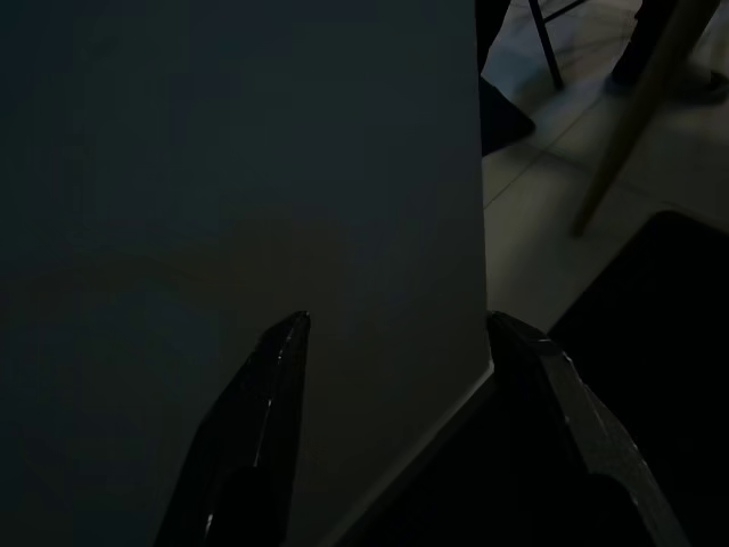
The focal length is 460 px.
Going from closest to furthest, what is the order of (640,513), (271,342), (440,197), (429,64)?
(640,513)
(271,342)
(429,64)
(440,197)

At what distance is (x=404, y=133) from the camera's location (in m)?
0.32

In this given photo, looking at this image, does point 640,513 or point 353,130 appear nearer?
point 640,513

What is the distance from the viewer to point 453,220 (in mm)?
432

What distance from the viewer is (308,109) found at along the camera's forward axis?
0.25 meters

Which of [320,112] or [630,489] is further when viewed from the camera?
[320,112]

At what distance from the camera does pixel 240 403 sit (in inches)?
3.05

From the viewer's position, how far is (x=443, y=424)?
728mm

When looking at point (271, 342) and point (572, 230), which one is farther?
point (572, 230)

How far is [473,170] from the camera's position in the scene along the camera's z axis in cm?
41.3

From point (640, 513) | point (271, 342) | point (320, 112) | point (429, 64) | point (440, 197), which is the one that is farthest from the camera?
point (440, 197)

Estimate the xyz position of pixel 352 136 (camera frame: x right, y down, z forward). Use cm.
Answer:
(-0.8, -8.5, 28.9)

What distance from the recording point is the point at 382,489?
0.70 m

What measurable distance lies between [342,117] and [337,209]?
63 mm

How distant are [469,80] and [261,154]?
7.26 inches

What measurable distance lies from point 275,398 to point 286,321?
2.6 centimetres

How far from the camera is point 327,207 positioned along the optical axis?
0.30 metres

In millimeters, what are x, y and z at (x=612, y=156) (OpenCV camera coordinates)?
(438, -205, 811)

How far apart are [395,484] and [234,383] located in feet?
2.35

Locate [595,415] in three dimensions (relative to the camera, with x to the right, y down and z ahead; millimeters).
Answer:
(37, 23, 73)

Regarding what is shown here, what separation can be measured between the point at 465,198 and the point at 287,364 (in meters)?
0.37

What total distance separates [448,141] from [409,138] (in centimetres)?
4.9

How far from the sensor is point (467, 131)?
0.38m
